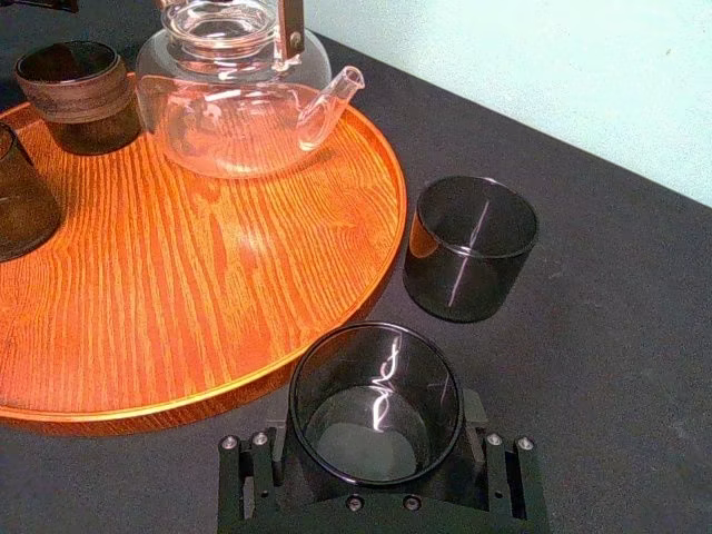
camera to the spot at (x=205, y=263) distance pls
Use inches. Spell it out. Eleven inches.
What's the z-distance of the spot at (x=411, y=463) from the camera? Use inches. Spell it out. Eight inches.
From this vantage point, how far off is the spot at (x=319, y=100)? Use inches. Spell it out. Eleven inches.
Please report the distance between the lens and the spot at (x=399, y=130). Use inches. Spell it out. Fifteen inches.
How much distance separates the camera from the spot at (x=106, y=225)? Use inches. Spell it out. Twelve inches.
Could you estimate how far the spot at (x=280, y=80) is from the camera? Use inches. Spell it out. Eleven inches.
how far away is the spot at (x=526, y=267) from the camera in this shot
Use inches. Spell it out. Eleven inches.
